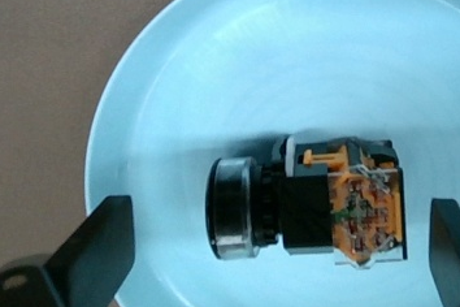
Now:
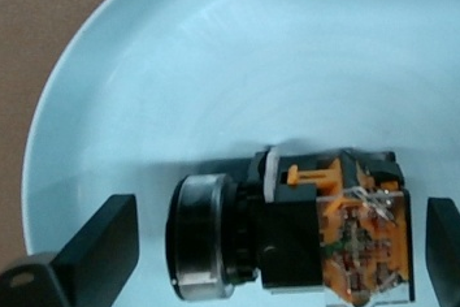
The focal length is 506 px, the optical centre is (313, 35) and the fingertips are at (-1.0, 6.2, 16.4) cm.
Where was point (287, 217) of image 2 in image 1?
[303, 190]
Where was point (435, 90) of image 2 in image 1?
[424, 88]
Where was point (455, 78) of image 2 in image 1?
[440, 78]
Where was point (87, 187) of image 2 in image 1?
[135, 169]
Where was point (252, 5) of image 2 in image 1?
[275, 18]
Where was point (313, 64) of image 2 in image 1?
[324, 66]
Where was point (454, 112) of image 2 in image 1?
[439, 105]
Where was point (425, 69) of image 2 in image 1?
[415, 70]
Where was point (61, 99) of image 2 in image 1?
[118, 96]
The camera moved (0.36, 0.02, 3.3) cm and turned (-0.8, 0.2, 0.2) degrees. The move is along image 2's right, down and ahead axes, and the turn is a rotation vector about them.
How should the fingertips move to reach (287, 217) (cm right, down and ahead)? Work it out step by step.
Same point in image 1: (303, 190)
Lens distortion: small
Corrected for the turn = (303, 190) rotated by (0.8, -0.2, -0.2) degrees = (302, 182)
Disparity in y = 182 - 217 = -35 px
Pixels from centre = 182 - 35 = 147 px
Depth = (focal length × move down - pixels from centre × move ahead) / disparity = (506 × 0.02 - 147 × 3.3) / (-35) = (10.12 - 485.1) / (-35) = -474.98 / (-35) = 13.6 cm
Right of the camera = (x - centre x) × depth / focal length = (287 - 313) × 13.6 / 506 = -0.7 cm
Down from the camera = (y - centre y) × depth / focal length = (217 - 35) × 13.6 / 506 = 4.9 cm
From the fingertips = (right, down, depth) - fingertips = (-0.7, 4.9, 13.6) - (-1.0, 6.2, 16.4) = (0.3, -1.3, -2.8) cm
Would the fingertips close on that exact spot? maybe
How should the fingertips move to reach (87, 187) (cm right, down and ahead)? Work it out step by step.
Same point in image 1: (135, 169)
Lens distortion: small
Corrected for the turn = (135, 169) rotated by (0.8, -0.2, -0.2) degrees = (134, 162)
Disparity in x = 134 - 87 = 47 px
Pixels from centre = 134 - 313 = -179 px
Depth = (focal length × move right - pixels from centre × move ahead) / disparity = (506 × 0.36 - (-179) × 3.3) / 47 = (182.16 - (-590.7)) / 47 = 772.86 / 47 = 16.4 cm
Right of the camera = (x - centre x) × depth / focal length = (87 - 313) × 16.4 / 506 = -7.3 cm
Down from the camera = (y - centre y) × depth / focal length = (187 - 35) × 16.4 / 506 = 4.9 cm
From the fingertips = (right, down, depth) - fingertips = (-7.3, 4.9, 16.4) - (-1.0, 6.2, 16.4) = (-6.3, -1.3, 0.0) cm
Would the fingertips close on that exact spot? no
